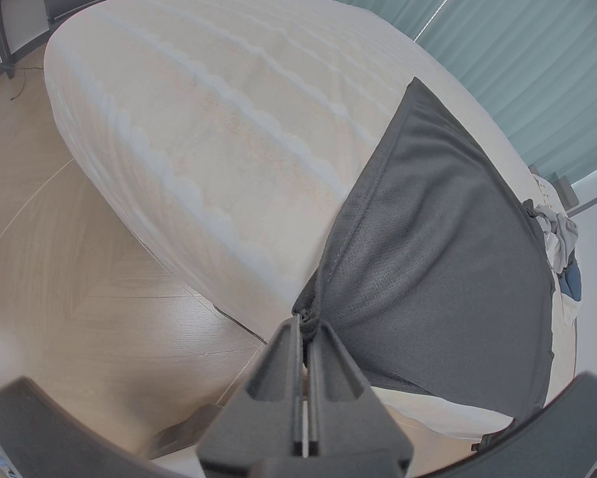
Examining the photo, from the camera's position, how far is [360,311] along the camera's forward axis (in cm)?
11.7

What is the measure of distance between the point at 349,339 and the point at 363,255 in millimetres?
52

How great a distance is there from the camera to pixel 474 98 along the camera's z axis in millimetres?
735

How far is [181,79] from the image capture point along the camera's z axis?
0.117 m

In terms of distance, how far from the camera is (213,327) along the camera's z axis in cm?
45.7

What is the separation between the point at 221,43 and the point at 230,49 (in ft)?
0.058

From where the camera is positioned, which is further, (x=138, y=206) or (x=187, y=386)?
(x=187, y=386)

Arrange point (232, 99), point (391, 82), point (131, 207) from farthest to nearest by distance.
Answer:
1. point (391, 82)
2. point (131, 207)
3. point (232, 99)

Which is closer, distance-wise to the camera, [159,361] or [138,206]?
[138,206]

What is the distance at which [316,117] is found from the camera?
0.154 metres

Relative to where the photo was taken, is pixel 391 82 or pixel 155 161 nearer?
pixel 155 161

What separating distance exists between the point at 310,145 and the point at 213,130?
69 mm

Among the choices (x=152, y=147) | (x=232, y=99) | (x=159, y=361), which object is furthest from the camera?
(x=159, y=361)

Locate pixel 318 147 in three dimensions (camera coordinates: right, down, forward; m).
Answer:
(0.015, -0.068, 0.142)

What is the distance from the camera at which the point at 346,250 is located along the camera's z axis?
120mm

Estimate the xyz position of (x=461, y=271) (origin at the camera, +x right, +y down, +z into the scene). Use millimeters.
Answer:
(150, 34, 157)

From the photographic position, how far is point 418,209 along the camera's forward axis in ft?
0.504

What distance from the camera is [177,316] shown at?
43.3cm

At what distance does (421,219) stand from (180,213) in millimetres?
179

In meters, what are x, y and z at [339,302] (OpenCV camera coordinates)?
(0.024, 0.037, 0.114)

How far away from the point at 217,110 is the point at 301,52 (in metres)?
0.166

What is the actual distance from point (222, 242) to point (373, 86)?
0.276 m

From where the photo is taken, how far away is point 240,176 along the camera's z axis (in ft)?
0.376
